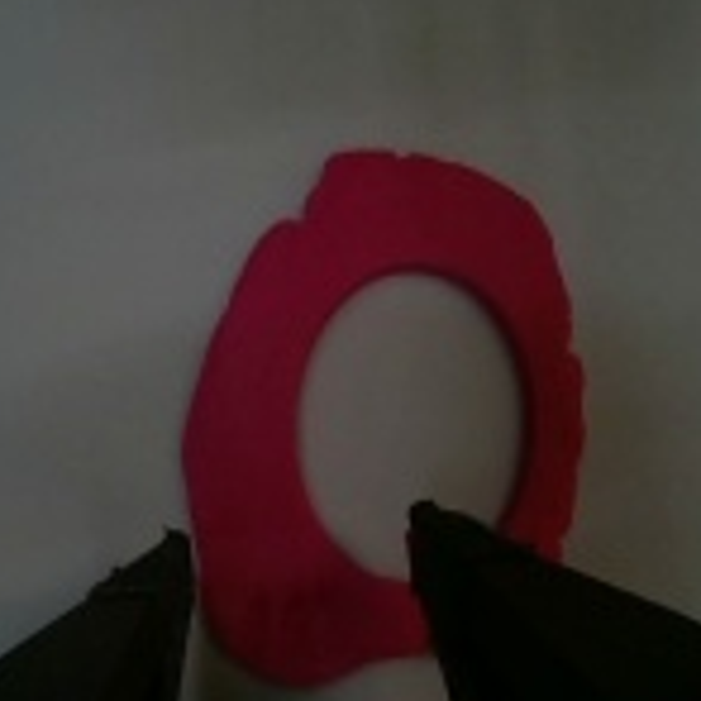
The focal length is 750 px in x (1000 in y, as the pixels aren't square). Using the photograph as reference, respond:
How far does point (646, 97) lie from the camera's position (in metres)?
0.202

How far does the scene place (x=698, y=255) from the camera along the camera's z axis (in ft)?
0.655

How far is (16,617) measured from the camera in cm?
16.5

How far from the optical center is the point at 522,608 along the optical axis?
0.328 feet

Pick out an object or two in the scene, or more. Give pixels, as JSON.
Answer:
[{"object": "white board", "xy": [11, 107]}, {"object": "flat red dough ring", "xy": [259, 417]}]

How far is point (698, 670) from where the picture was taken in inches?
3.24

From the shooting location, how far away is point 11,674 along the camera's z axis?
86mm

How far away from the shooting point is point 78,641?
0.309 ft
